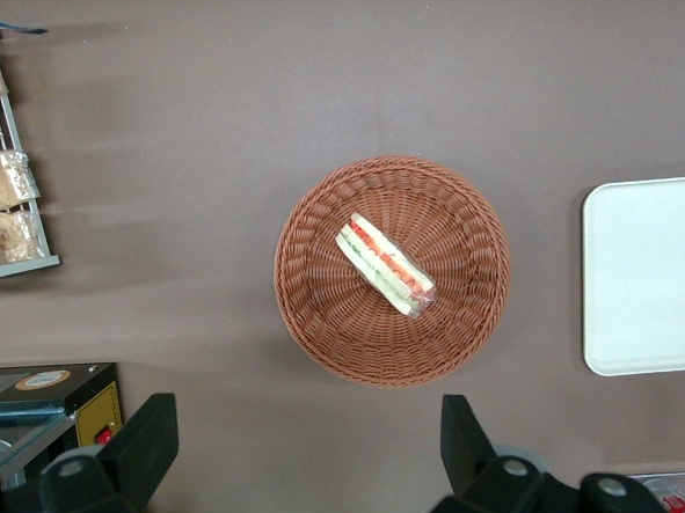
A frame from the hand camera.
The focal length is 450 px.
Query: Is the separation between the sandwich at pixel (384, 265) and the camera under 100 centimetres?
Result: yep
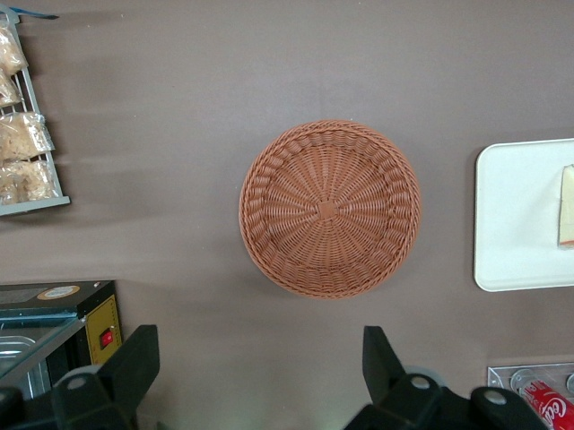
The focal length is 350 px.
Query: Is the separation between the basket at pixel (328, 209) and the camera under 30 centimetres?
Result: nope
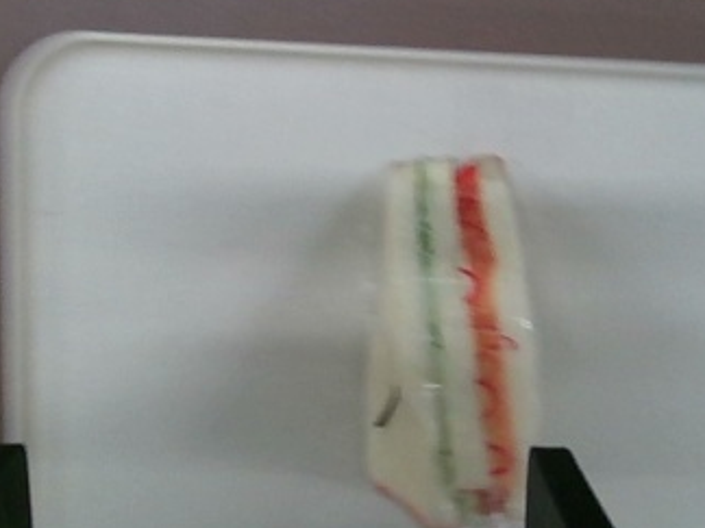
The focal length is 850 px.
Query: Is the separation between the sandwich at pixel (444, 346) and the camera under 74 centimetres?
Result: yep
